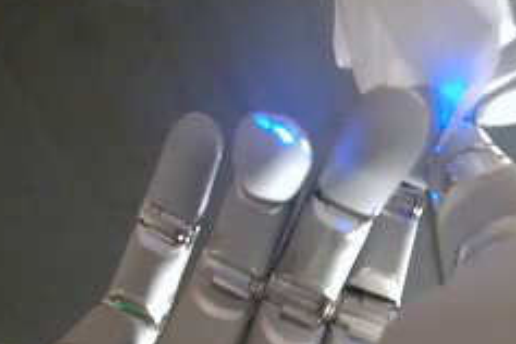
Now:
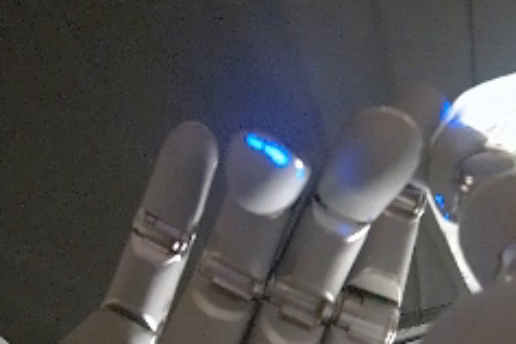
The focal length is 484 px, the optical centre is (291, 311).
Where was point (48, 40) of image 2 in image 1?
[26, 137]
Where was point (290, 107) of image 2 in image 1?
hidden
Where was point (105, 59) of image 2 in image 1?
[80, 153]
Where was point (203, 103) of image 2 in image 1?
hidden
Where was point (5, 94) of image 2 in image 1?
out of view
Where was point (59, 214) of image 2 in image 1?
[29, 300]
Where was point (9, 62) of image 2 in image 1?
out of view
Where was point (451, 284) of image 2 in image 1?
out of view
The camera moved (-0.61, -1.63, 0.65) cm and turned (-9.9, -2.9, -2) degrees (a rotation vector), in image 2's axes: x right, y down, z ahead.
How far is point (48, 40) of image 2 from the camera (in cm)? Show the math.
Same point in image 1: (26, 137)
Lens distortion: small, but non-square pixels can throw off triangulation
Depth by eye ≈ 46.4 cm
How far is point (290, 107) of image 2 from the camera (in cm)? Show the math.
Same point in image 1: hidden, so can't triangulate
Depth by eye ≈ 52.8 cm
